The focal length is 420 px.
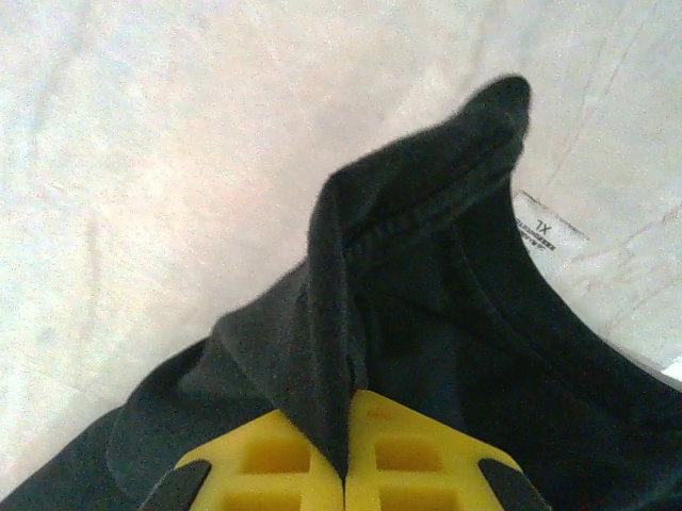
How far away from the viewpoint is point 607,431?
0.152 m

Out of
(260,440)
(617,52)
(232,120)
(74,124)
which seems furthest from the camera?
(74,124)

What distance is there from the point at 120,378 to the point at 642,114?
0.257m

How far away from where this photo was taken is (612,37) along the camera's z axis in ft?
0.454

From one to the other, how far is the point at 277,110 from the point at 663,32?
0.136 meters

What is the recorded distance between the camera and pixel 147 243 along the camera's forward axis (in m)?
0.202

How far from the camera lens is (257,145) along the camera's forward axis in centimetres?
17.9

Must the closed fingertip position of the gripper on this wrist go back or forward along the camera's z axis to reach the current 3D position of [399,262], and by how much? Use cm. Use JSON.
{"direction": "forward", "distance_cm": 6.9}

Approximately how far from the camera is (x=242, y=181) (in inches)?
7.23

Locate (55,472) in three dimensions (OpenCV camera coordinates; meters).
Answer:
(-0.146, 0.112, 0.216)

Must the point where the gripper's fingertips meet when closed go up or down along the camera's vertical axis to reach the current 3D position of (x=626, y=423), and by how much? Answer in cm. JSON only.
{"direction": "down", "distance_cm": 2.5}

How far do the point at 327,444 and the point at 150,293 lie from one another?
0.166m

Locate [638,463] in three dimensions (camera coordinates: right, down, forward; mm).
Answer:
(108, 74, 148)

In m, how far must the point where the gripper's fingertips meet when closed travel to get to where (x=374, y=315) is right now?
0.077

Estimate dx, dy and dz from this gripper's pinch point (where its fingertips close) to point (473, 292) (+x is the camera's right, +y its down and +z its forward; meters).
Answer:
(0.050, -0.022, 0.065)

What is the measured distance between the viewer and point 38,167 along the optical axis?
0.214 m

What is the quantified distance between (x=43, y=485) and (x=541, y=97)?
0.968 feet

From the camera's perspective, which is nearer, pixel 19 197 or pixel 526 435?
pixel 526 435

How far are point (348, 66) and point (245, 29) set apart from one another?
0.157 feet

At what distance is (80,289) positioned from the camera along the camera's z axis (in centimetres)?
21.8

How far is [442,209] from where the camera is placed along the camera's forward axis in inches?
5.94

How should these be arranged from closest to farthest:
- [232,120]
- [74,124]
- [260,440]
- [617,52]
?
[260,440]
[617,52]
[232,120]
[74,124]

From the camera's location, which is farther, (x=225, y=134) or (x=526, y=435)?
(x=225, y=134)

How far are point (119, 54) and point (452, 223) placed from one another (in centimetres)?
16.7

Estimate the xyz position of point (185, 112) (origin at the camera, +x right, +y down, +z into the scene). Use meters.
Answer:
(-0.067, -0.065, 0.186)

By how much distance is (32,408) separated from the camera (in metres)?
0.243
